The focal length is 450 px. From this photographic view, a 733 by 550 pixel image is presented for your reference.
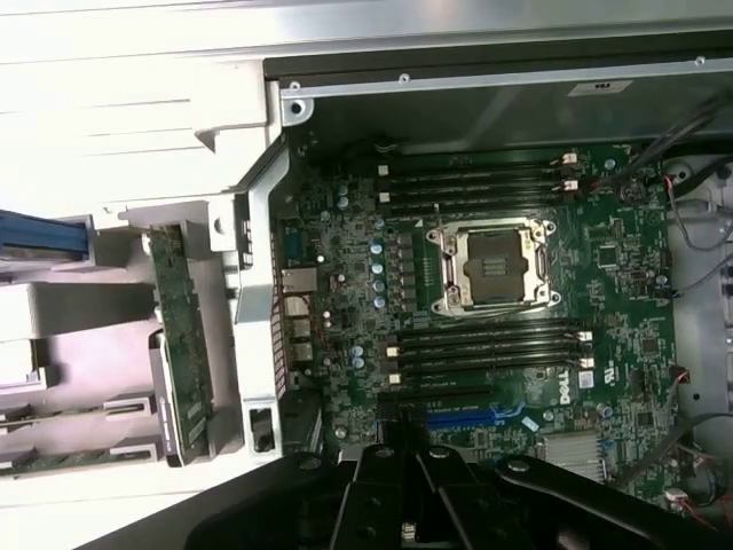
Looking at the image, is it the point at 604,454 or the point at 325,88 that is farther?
the point at 604,454

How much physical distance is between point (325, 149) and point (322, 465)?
0.837ft

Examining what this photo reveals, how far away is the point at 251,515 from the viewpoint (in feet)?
0.282

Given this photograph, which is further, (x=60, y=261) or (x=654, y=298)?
(x=654, y=298)

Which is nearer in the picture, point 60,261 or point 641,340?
point 60,261

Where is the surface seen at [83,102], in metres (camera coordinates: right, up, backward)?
(-0.233, 0.147, -0.369)

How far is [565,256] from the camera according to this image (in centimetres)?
35.7

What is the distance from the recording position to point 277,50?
1.209 feet

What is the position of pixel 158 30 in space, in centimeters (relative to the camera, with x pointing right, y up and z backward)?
(-17.1, 20.7, -36.9)

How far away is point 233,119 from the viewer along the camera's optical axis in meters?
0.203

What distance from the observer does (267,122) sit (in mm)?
205

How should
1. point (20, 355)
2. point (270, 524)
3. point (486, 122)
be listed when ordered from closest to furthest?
point (270, 524) → point (486, 122) → point (20, 355)

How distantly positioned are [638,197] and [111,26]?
450 mm

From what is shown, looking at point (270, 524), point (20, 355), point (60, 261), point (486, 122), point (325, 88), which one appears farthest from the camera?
point (20, 355)

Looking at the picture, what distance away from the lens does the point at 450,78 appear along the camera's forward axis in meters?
0.206

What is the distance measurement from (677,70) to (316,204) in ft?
0.780

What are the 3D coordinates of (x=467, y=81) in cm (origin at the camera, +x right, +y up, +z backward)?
(4.7, 9.1, -20.5)

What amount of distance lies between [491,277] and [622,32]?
0.735ft

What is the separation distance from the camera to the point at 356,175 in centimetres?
35.4

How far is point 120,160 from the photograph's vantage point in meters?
0.369

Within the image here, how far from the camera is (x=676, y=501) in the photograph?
356 millimetres

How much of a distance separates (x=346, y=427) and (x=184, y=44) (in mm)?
339

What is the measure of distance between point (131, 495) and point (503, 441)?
1.007ft
